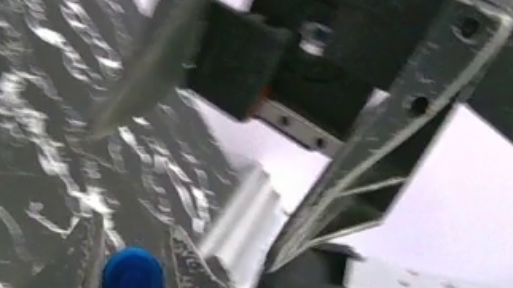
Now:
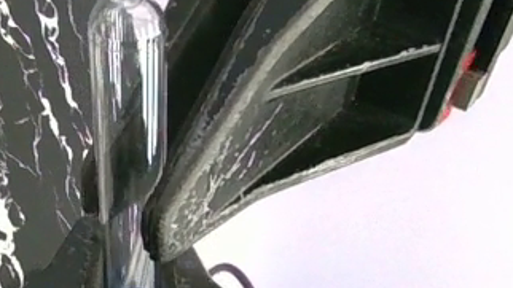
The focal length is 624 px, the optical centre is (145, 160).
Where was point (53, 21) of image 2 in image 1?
[115, 63]
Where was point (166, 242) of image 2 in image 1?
moved
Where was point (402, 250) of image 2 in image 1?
[483, 203]
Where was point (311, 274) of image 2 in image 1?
[406, 249]
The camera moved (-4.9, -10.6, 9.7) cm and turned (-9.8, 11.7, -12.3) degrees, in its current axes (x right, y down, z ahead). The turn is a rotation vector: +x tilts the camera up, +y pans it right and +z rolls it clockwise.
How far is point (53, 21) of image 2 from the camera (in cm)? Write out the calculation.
Match in image 1: (115, 63)
Lens distortion: small
Without the rotation = (115, 63) rotated by (9.8, -11.7, 12.3) degrees = (16, -73)
Parallax in y = -73 − 21 = -94 px
Pixels from centre = -73 − 160 = -233 px
Depth = (focal length × move down − pixels from centre × move ahead) ÷ parallax = (624 × (-10.6) − (-233) × 9.7) ÷ (-94) = (-6614.4 − (-2260.1)) ÷ (-94) = -4354.3 ÷ (-94) = 46.3 cm
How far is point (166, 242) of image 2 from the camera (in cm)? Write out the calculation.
Match in image 1: it moved, so can't triangulate
Depth by eye ≈ 11.3 cm
